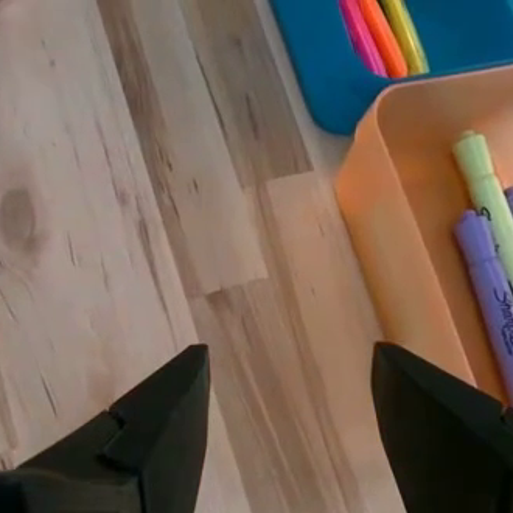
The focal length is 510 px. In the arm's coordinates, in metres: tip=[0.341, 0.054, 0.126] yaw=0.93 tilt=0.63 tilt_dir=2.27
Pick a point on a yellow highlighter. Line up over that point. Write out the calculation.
Yellow highlighter: pixel (501, 230)
Where the gripper would land: (226, 384)
Offset right in the picture ≈ 0.151 m
Offset up in the picture ≈ 0.082 m
Picture right, in the arm's axes = (cos(yaw), sin(yaw)) = (cos(0.93), sin(0.93)) = (0.598, 0.802)
Picture up, in the arm's axes = (-sin(yaw), cos(yaw)) = (-0.802, 0.598)
Move = offset right · picture right + offset up · picture up = 0.151 · (0.598, 0.802) + 0.082 · (-0.802, 0.598) = (0.025, 0.170) m
Target = tip + move = (0.341, 0.054) + (0.025, 0.170) = (0.366, 0.224) m
Distance to move = √(0.025² + 0.170²) = 0.172 m
Already lined up (within 0.02 m)? 0.172 ≥ 0.02, so no
